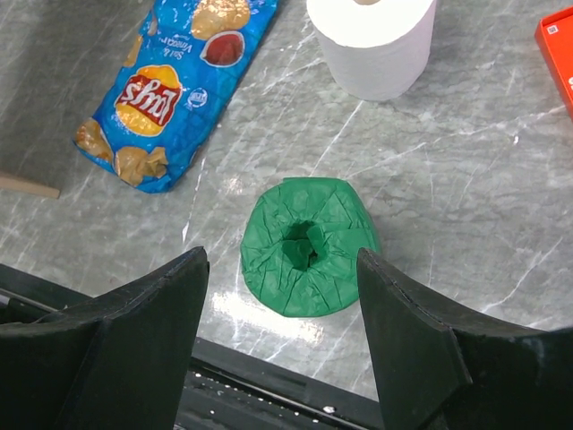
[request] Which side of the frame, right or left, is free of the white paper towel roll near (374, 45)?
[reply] left
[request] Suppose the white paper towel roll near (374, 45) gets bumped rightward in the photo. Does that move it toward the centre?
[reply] no
